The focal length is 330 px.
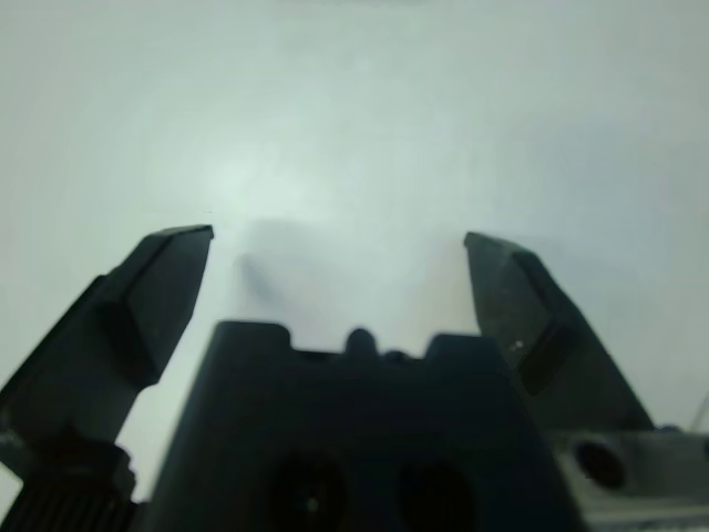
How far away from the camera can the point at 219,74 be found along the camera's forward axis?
15.6 cm

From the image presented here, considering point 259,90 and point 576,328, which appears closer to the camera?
point 576,328

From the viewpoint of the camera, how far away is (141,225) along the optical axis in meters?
0.154

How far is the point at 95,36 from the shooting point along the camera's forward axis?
172 mm

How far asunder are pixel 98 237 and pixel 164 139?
5.7 centimetres

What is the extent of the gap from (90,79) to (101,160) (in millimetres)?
48

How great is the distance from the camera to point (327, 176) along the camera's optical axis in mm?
142

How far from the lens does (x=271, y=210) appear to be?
0.144m

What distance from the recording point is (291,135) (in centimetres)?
14.7

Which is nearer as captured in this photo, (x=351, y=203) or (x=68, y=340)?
(x=68, y=340)

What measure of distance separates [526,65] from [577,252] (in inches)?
3.10

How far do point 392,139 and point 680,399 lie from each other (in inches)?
5.46

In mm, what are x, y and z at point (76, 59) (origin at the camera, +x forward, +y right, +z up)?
(173, -140, 113)

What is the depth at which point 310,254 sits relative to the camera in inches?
5.47

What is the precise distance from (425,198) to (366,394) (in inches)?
4.15

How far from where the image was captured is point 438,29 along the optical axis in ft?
0.460

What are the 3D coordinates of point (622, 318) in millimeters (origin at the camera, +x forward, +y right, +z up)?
(113, 100, -18)

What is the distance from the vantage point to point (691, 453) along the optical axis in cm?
3.7

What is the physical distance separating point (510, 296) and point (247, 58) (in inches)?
6.11

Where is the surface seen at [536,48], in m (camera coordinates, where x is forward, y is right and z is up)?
(0.133, 0.083, 0.090)

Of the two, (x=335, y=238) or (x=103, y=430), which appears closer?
(x=103, y=430)
